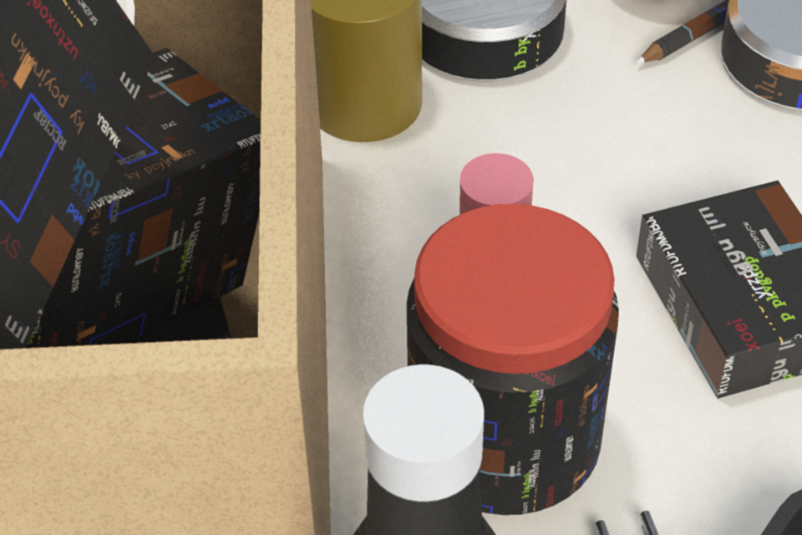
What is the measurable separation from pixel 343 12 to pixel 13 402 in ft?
1.168

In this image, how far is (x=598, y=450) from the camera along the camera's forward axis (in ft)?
2.110

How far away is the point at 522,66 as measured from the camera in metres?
0.807

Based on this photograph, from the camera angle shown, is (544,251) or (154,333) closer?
(544,251)

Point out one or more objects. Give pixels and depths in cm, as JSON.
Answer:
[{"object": "box", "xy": [731, 282], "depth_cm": 68.3}]

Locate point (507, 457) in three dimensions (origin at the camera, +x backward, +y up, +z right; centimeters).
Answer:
(-60.4, -7.3, 4.1)

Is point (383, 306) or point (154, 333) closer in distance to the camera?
point (154, 333)

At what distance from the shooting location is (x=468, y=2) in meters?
0.803

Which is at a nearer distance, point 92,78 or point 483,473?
point 92,78

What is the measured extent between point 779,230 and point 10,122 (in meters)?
0.365

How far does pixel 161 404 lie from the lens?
425mm

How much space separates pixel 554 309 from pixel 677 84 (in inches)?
10.92

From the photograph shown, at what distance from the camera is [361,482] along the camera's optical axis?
0.653 metres

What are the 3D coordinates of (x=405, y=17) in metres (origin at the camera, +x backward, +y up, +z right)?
(-0.738, 0.117, 0.002)

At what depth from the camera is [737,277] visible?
685 mm

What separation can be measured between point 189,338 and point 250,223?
0.174 feet

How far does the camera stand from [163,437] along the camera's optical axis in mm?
437

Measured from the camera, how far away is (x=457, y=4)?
802 millimetres
